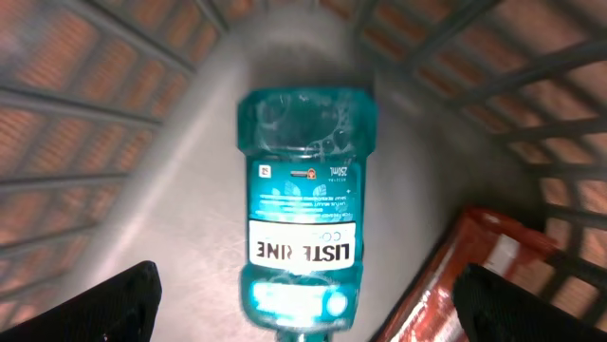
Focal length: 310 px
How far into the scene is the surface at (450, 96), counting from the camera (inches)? 6.9
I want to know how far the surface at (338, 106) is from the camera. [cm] 15.6
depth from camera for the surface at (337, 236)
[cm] 16.1
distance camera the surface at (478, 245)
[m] 0.188
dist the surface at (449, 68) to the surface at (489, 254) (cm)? 11.3
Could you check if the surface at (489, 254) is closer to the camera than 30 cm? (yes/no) Yes.
